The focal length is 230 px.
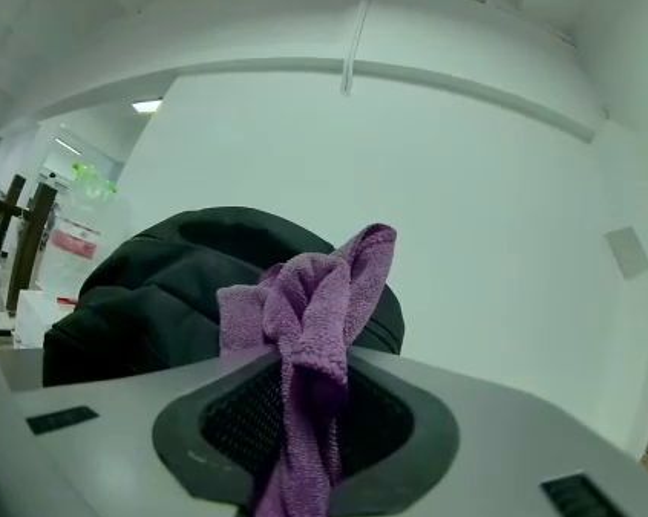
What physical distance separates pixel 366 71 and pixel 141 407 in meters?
1.19

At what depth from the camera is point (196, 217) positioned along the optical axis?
18.1 cm

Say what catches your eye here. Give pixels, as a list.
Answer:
- cloth (305, 360)

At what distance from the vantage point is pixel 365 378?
77mm

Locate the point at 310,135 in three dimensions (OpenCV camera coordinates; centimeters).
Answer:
(-4.9, -46.7, 79.8)

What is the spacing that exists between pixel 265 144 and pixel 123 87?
1.53 m

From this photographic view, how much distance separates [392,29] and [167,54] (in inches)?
56.51

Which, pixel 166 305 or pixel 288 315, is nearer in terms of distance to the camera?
pixel 288 315

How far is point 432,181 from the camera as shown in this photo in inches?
28.78

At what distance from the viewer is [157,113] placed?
3.051 feet

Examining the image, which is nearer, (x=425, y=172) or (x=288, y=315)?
(x=288, y=315)

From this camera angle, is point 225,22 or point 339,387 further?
point 225,22

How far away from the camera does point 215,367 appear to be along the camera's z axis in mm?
83

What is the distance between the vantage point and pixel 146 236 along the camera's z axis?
0.589ft

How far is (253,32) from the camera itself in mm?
930

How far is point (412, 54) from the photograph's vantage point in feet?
2.56

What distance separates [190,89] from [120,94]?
0.97m

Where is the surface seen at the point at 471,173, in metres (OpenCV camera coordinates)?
(0.534, -0.292, 0.723)
